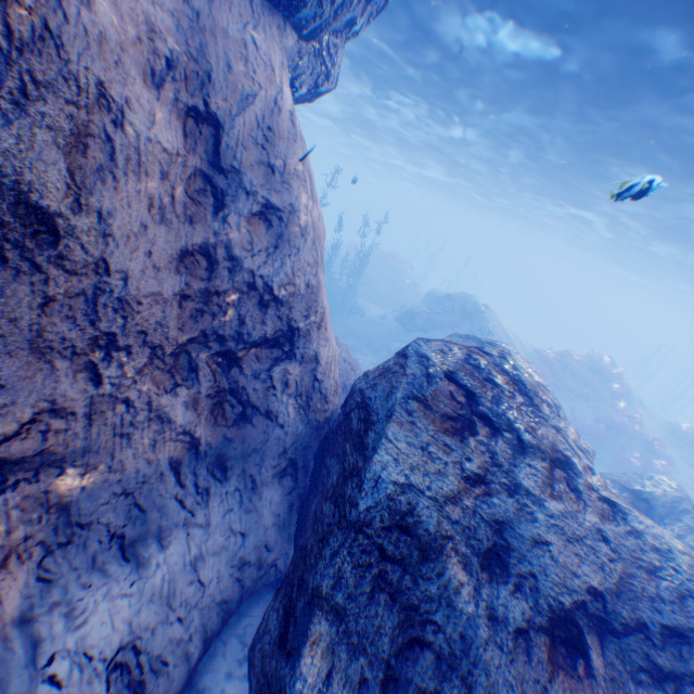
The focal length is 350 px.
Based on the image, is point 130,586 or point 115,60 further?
point 130,586

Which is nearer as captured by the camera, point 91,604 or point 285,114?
point 91,604

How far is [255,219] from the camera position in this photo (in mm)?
4797

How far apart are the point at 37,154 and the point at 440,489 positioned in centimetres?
468

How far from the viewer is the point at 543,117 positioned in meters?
13.6

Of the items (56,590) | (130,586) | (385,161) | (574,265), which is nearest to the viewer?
(56,590)

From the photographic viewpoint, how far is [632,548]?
4707 millimetres

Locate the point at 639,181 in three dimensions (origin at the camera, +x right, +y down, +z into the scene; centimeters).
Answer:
(422, -239, 501)

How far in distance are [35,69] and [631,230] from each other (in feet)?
100

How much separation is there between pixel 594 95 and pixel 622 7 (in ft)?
12.9

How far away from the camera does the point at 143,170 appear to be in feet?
11.3

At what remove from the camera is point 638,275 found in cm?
4012

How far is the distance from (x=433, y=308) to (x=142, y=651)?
21.4 meters

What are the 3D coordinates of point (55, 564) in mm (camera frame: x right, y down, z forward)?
(-2740, 2046, 3266)

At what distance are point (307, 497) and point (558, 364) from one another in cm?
2421

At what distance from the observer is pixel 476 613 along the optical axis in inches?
136

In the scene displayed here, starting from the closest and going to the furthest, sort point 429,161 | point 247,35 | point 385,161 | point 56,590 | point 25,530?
point 25,530 < point 56,590 < point 247,35 < point 429,161 < point 385,161

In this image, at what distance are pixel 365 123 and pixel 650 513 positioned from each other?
27.8 metres

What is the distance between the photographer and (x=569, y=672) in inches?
139

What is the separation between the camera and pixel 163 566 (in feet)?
13.1

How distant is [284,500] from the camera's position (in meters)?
5.52

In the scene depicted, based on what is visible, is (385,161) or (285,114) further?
(385,161)

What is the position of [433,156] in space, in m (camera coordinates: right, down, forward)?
(6.73, -14.87, 27.11)
